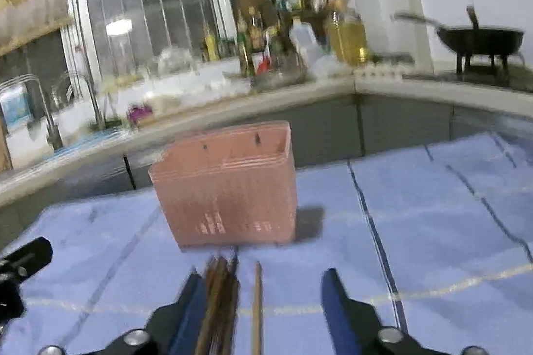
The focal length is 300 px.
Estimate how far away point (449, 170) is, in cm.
42.5
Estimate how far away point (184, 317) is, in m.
0.088
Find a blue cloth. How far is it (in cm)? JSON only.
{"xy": [486, 248], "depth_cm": 25.7}
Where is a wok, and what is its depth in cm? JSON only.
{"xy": [492, 42], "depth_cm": 55.3}
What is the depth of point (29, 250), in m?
0.141
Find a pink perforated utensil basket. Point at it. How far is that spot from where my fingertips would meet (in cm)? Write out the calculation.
Where the fingertips would meet: at (266, 290), depth: about 12.9 cm
Pink perforated utensil basket: at (224, 187), depth: about 32.3 cm
Forward = object depth - fingertip depth = 32.3 - 12.9 = 19.4 cm
Right of the fingertips: about -4.4 cm
Down from the fingertips: about -5.9 cm
Straight-line distance = sqrt(forward^2 + right^2 + down^2) = sqrt(19.4^2 + (-4.4)^2 + (-5.9)^2) = 20.7 cm
